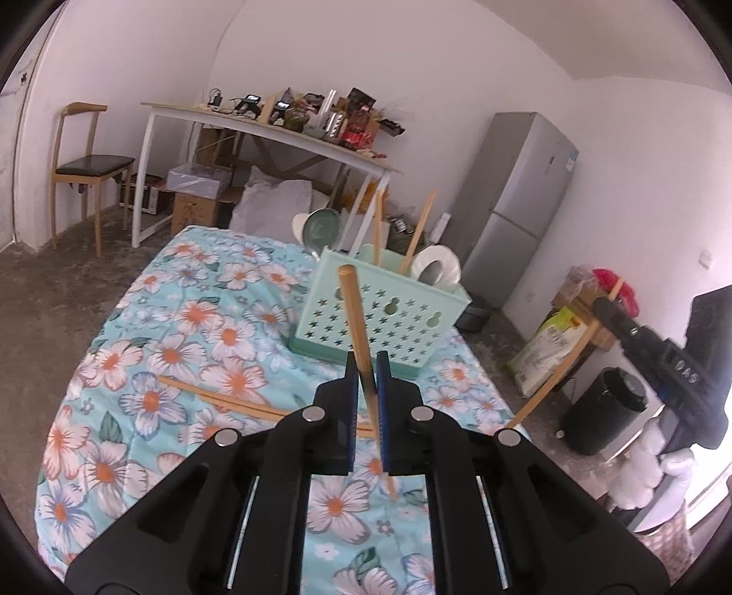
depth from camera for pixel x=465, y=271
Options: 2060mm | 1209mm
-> 2060mm
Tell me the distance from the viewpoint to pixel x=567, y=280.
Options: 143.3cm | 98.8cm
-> 143.3cm
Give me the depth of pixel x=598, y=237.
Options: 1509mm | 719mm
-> 1509mm
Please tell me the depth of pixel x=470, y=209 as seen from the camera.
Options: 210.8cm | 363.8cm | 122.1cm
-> 210.8cm
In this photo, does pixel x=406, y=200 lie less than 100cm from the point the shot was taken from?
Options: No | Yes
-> No
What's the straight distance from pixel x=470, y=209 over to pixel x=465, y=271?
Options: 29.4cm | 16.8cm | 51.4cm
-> 51.4cm
